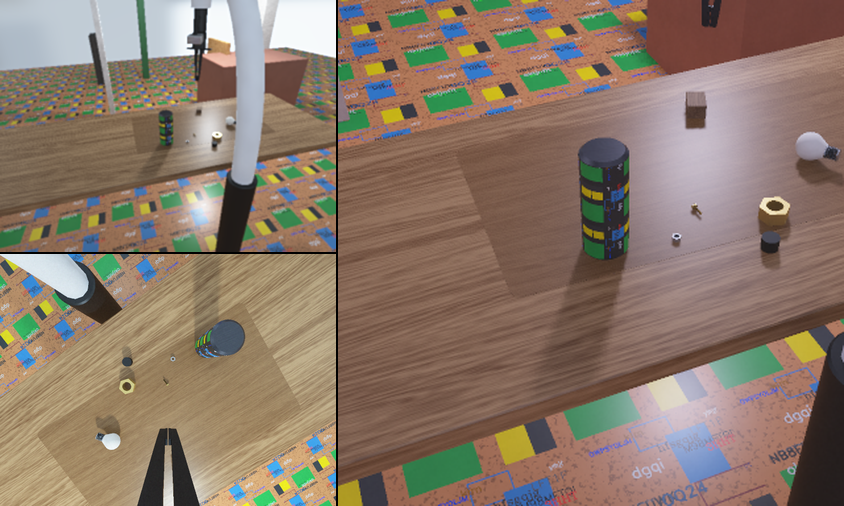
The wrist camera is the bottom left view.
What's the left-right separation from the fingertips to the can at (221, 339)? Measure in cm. Right: 7.9cm.
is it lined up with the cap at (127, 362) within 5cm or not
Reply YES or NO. NO.
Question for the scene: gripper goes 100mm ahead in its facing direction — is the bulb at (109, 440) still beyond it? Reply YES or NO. YES.
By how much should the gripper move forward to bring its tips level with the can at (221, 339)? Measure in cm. 9.7cm.
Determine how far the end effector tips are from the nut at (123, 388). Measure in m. 0.241m.
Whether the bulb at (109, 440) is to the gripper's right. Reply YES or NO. NO.
